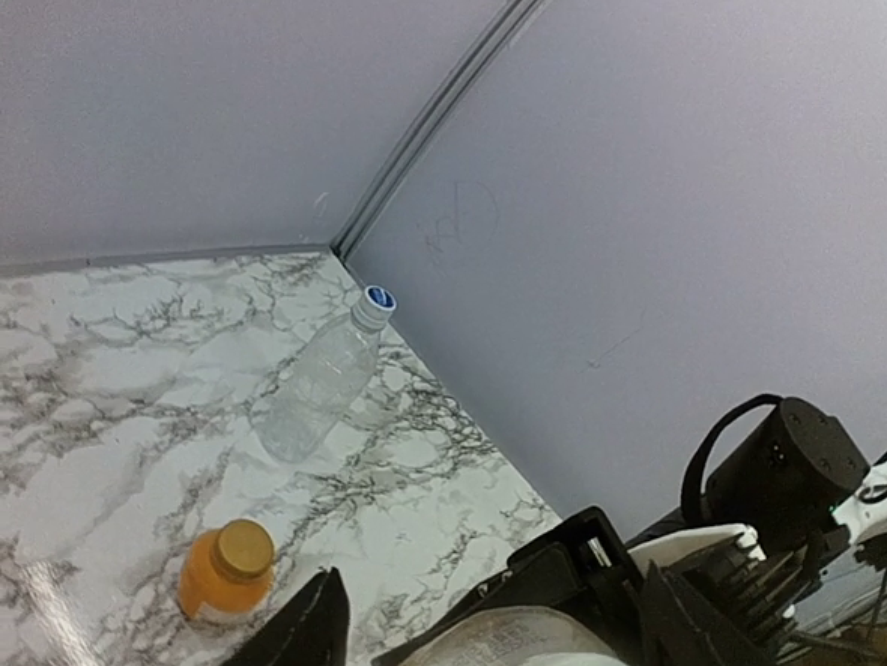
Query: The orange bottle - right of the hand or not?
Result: nope
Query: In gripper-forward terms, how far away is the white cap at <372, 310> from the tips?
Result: roughly 0.309 metres
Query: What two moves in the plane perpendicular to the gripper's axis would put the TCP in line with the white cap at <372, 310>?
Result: 0.097 metres to the left, 0.062 metres down
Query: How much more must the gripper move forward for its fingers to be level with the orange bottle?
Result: roughly 0.118 metres
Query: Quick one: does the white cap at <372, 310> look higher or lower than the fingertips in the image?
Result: higher
